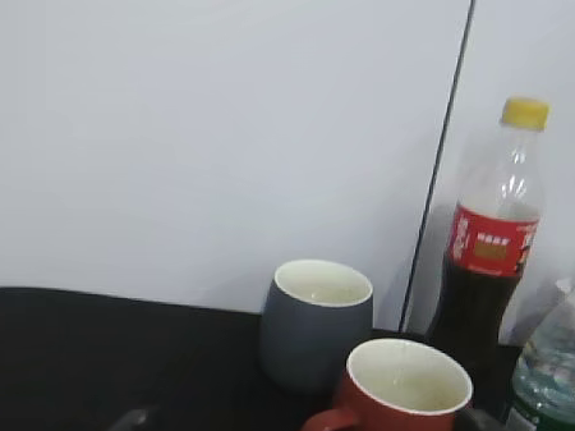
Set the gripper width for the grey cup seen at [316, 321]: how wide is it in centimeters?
Approx. 8.5 centimeters.
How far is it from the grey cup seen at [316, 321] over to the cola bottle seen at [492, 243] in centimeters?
Approx. 14.3 centimeters.
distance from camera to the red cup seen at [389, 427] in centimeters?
Approx. 35.9 centimeters.
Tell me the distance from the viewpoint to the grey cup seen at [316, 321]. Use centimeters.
Approx. 46.3 centimeters.
